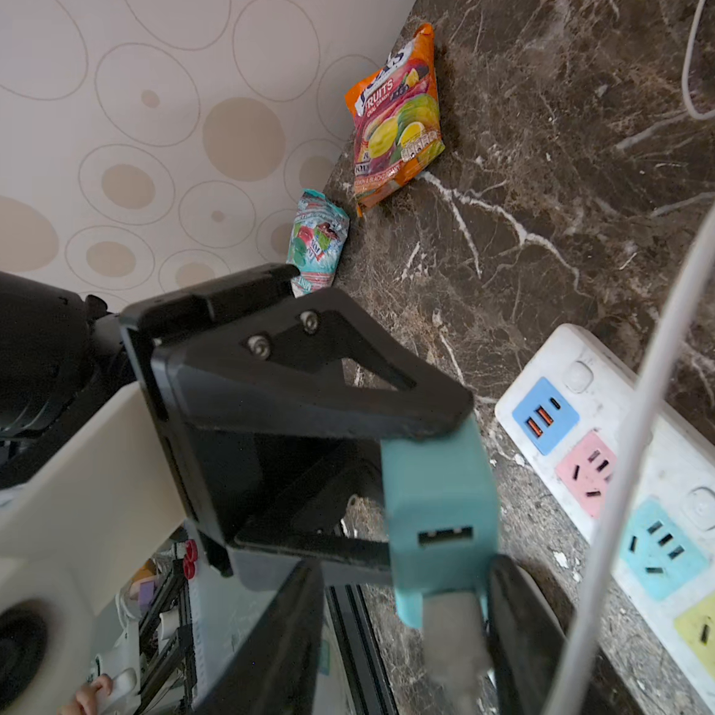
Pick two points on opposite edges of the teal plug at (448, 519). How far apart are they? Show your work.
Actual size ≈ 2.4 cm
Endpoints: (387, 527), (498, 514)
Size in the image = √((498 - 387)² + (527 - 514)²) = 112 px
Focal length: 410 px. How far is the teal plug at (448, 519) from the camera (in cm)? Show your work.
Distance = focal length · actual size / size in the image = 410 · 2.4 / 112 = 8.8 cm
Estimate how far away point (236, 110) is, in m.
0.525
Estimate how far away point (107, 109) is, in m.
0.470
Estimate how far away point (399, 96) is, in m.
0.408
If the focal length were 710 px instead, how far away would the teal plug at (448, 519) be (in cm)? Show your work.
Distance = focal length · actual size / size in the image = 710 · 2.4 / 112 = 15.2 cm
